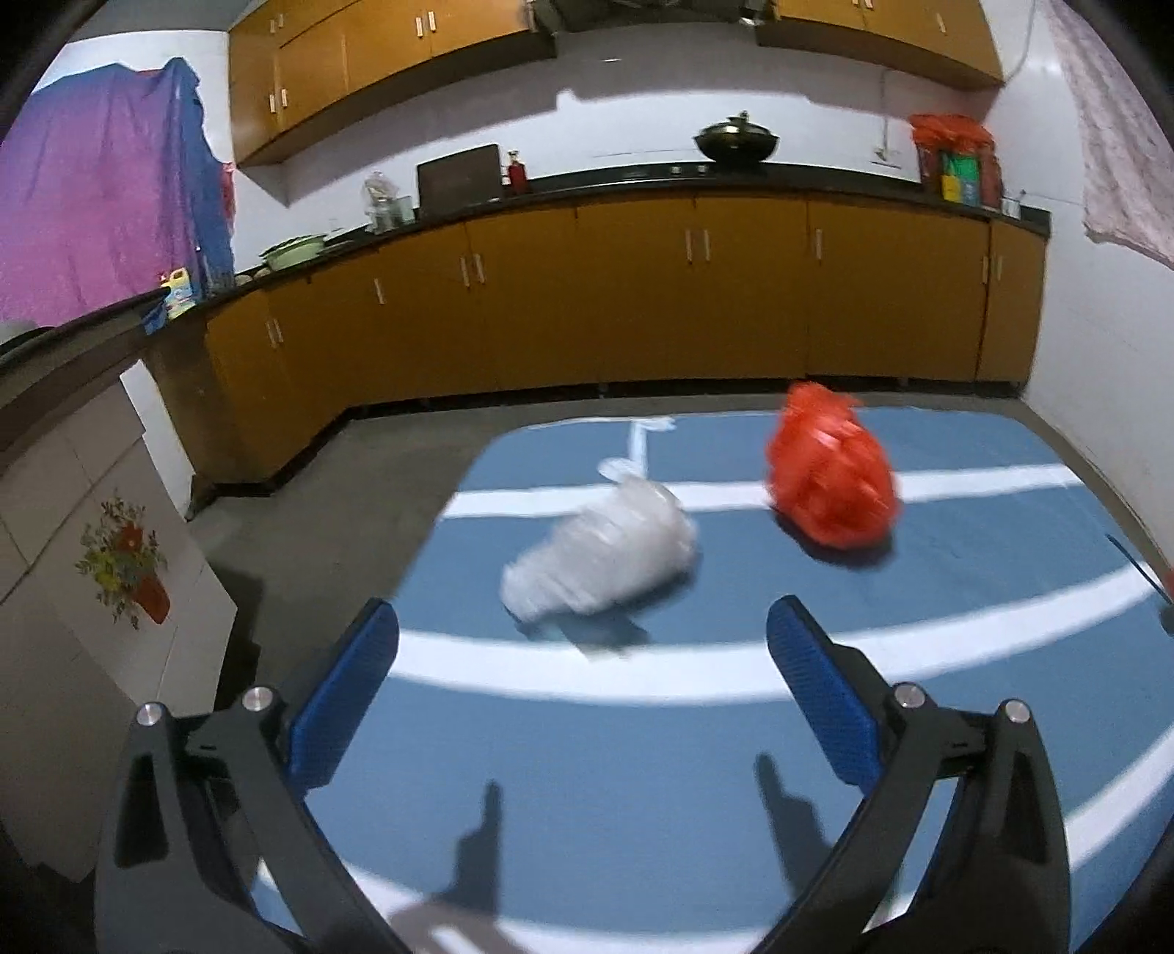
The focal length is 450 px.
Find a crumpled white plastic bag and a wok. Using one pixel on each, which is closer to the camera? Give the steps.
Crumpled white plastic bag: pixel (602, 562), depth ≈ 20.3 cm
Wok: pixel (736, 140), depth ≈ 114.7 cm
Compare the depths: 20.3 < 114.7
Answer: crumpled white plastic bag
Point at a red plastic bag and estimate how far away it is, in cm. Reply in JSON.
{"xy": [830, 478], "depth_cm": 21.1}
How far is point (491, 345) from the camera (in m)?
1.555
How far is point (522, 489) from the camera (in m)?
0.328
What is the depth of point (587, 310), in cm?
144.4
